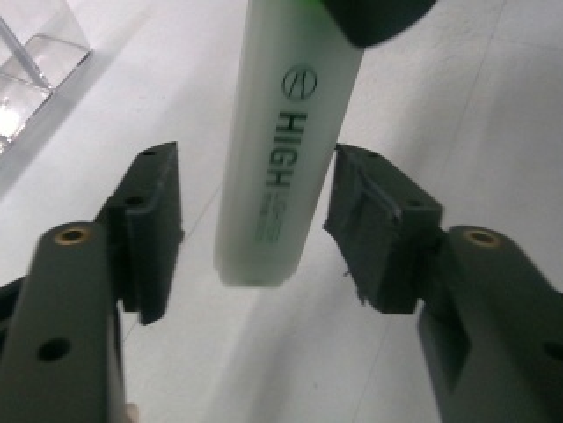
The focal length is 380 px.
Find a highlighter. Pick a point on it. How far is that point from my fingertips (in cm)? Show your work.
Where the fingertips would meet: pixel (247, 195), depth: about 10.8 cm
Highlighter: pixel (301, 59), depth: about 8.2 cm
Ahead = object depth - fingertip depth = 8.2 - 10.8 = -2.6 cm
Right of the fingertips: about 1.1 cm
Down from the fingertips: about -2.8 cm
Total distance = sqrt(ahead^2 + right^2 + down^2) = sqrt((-2.6)^2 + 1.1^2 + (-2.8)^2) = 4.0 cm
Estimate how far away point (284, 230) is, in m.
0.108
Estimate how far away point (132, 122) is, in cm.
21.7
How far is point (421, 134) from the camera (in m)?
0.184
